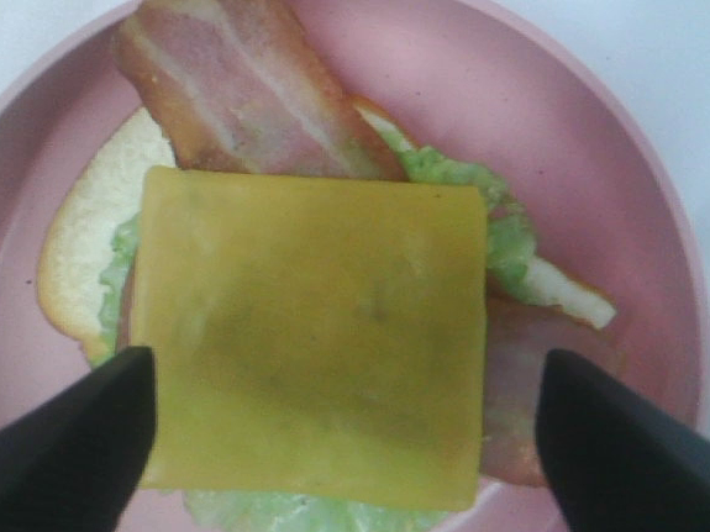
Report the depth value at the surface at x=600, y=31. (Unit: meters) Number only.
0.182
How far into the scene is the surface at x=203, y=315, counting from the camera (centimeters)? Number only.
14.6
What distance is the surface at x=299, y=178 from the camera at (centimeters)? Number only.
14.9
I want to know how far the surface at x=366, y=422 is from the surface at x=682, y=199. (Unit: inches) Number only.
4.7
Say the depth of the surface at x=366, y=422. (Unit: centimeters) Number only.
15.0
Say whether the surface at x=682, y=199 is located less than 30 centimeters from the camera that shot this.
yes
